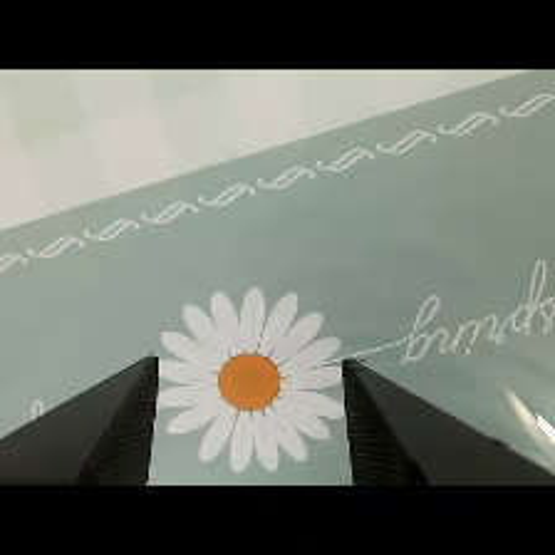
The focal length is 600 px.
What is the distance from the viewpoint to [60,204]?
343 mm

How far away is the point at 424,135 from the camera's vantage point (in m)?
0.334

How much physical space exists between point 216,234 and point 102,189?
0.070 meters

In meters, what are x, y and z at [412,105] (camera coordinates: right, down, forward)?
(0.086, -0.101, 0.331)

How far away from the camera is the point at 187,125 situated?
1.094 feet

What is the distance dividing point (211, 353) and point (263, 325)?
0.036 m

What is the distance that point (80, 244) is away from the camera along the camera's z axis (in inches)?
13.71

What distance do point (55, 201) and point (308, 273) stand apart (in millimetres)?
152

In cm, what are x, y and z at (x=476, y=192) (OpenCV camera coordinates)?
(12.5, -5.4, 34.1)

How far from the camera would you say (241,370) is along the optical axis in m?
0.365

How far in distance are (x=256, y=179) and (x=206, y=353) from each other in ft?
0.355

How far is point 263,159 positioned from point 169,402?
0.520 feet

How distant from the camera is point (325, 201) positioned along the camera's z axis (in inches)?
13.48

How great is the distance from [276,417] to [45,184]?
19.6 cm

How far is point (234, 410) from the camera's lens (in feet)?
1.216

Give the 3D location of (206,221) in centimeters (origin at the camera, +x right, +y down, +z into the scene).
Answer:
(-3.0, -3.8, 34.5)

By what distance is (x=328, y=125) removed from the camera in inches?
13.14

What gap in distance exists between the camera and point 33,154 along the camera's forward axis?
33.7cm
